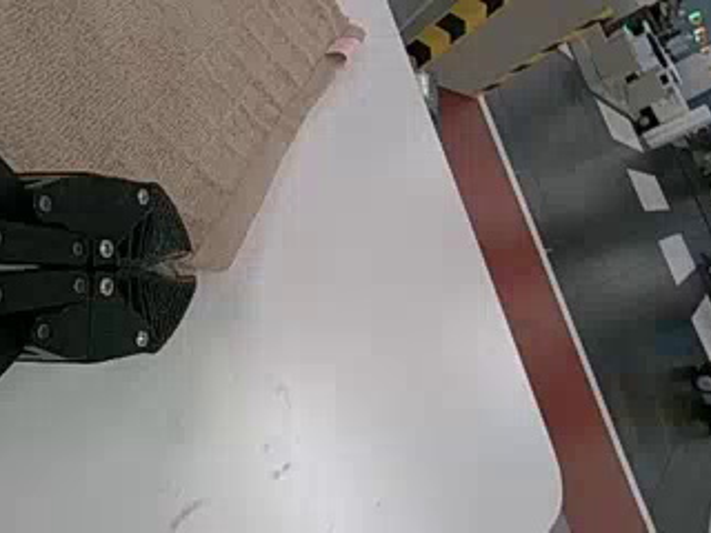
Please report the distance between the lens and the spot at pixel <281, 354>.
approximately 247 mm

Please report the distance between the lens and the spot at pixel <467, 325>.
approximately 377 mm

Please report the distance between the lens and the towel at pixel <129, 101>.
approximately 239 mm

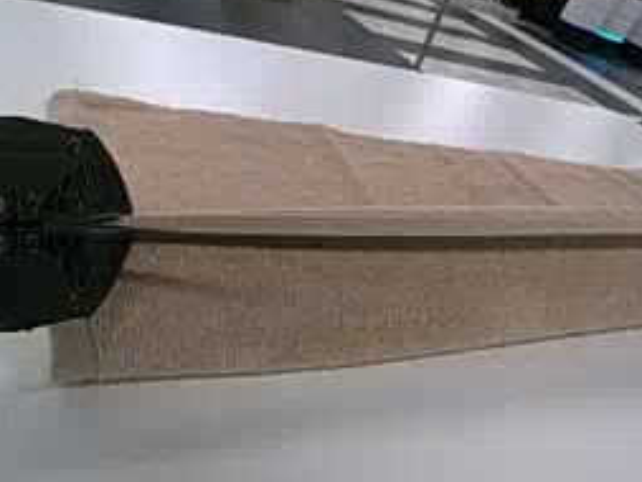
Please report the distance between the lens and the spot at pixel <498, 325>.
approximately 323 mm

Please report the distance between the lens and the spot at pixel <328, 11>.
approximately 4606 mm

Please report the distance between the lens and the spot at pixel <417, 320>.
approximately 300 mm

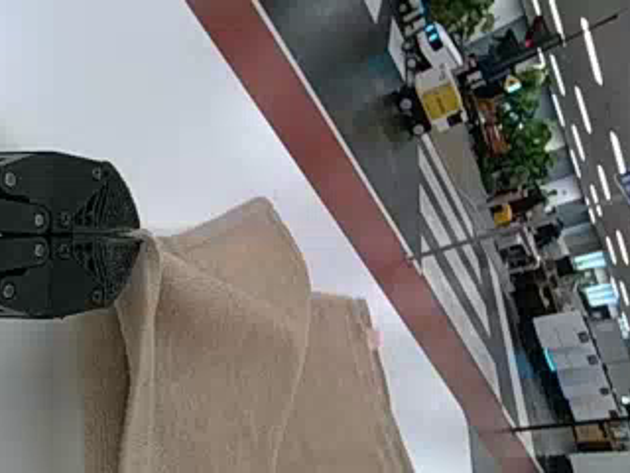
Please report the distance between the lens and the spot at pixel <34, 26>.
approximately 278 mm

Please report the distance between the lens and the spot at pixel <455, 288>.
approximately 4837 mm

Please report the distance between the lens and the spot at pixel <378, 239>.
approximately 3205 mm

